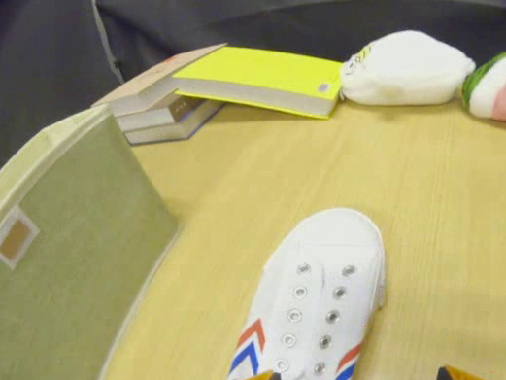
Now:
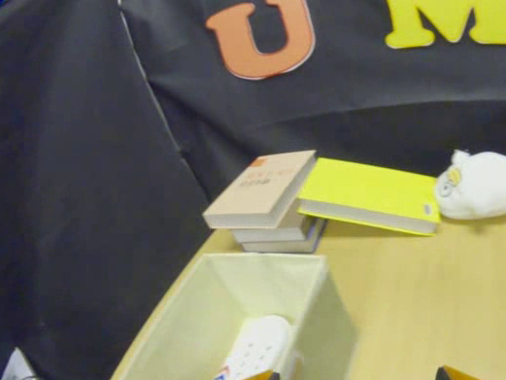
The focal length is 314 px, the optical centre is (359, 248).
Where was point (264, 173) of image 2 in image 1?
[166, 65]
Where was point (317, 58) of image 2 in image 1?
out of view
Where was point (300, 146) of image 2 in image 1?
[219, 42]
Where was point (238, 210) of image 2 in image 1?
[119, 96]
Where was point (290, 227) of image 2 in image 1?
[161, 108]
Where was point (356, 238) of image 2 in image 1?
[240, 123]
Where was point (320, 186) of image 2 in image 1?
[206, 67]
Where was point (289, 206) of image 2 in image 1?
[169, 88]
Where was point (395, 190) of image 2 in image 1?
[289, 73]
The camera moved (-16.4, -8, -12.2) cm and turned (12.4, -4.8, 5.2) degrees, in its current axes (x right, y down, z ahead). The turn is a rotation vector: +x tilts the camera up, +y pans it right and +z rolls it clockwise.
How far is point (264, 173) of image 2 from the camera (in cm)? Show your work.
Match in image 1: (166, 65)
Lens distortion: too large to triangulate
Estimated depth ≈ 64.8 cm
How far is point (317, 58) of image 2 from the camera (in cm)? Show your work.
Match in image 1: out of view, so can't triangulate
Estimated depth ≈ 64.5 cm
